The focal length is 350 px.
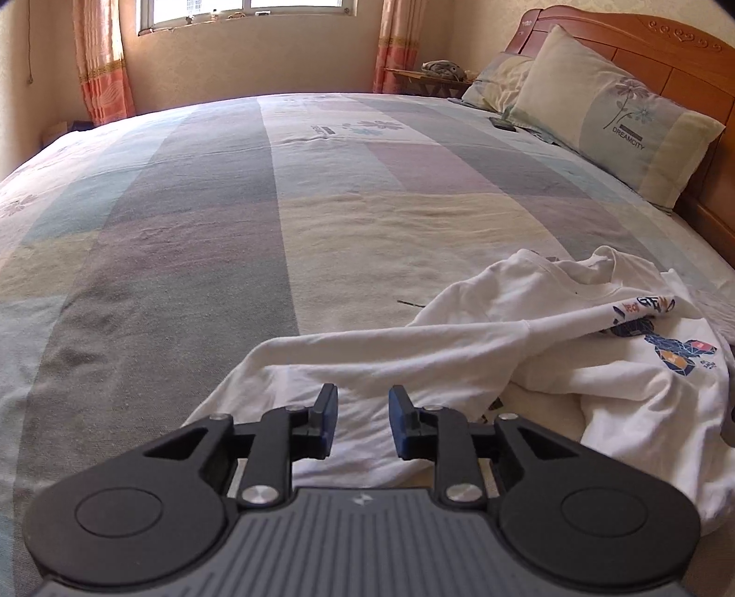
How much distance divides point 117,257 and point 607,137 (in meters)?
1.100

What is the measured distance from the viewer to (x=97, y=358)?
0.209 metres

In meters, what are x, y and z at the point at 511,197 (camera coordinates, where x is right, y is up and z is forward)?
(0.225, 0.160, 0.494)

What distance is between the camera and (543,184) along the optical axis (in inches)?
22.32

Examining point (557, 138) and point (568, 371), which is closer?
point (568, 371)

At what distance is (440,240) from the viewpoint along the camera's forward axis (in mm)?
377

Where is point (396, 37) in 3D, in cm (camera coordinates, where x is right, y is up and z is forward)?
(18.8, 164.8, 172.6)

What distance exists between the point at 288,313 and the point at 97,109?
7.348 feet

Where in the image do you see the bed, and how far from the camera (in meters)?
(226,230), 0.348 meters

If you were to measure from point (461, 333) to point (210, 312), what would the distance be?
0.192 metres

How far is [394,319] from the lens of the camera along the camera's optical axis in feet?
0.898

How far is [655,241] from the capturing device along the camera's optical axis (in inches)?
19.24

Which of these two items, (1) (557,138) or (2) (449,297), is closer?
(2) (449,297)

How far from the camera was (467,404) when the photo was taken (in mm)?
196

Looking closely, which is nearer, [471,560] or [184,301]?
[471,560]

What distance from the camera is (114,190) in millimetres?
425

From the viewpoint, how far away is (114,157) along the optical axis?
0.561 metres

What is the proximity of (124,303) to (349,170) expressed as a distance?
0.362 meters
